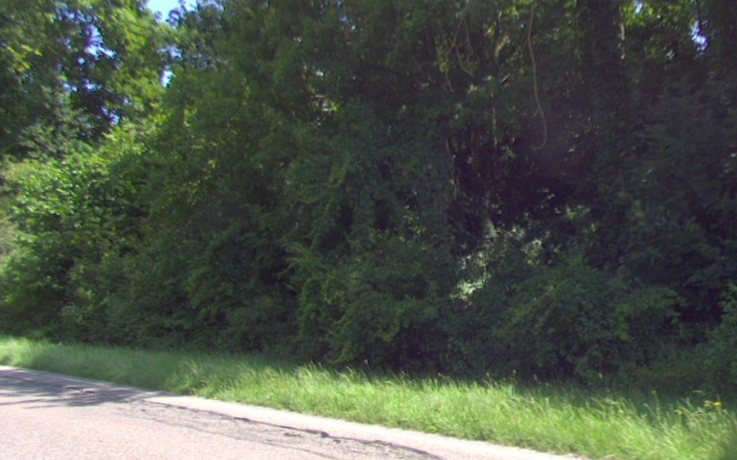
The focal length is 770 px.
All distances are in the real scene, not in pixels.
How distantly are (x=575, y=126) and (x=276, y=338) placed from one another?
8.69m

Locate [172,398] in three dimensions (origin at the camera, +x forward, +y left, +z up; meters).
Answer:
(11.10, 2.66, -2.28)

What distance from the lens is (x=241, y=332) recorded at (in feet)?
59.5

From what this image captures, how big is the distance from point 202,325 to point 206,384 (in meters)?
8.02

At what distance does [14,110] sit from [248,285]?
79.3ft

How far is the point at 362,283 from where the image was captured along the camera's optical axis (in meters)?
13.1

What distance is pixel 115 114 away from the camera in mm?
35359

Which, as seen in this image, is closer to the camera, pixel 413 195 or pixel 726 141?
pixel 726 141

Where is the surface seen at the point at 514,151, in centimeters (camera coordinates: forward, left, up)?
(2234, -431, 224)

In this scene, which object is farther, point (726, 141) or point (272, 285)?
point (272, 285)

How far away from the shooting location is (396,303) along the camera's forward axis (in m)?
13.5

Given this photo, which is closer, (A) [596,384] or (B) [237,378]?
(A) [596,384]

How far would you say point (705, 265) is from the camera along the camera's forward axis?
39.5 ft

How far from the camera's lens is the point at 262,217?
16690 millimetres

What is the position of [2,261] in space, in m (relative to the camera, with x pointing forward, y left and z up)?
(29.42, 12.58, -1.17)

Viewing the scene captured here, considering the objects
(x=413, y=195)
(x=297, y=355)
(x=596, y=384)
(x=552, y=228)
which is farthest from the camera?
(x=297, y=355)

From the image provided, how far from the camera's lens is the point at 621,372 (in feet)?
36.0

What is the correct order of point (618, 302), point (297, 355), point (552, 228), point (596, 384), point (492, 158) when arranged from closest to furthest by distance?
point (596, 384), point (618, 302), point (552, 228), point (297, 355), point (492, 158)

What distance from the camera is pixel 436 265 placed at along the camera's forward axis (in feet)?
45.8

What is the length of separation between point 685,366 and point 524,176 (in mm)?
11663

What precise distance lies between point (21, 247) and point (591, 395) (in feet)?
84.9

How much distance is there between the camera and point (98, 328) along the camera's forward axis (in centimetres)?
2331

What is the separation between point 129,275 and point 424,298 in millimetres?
12035
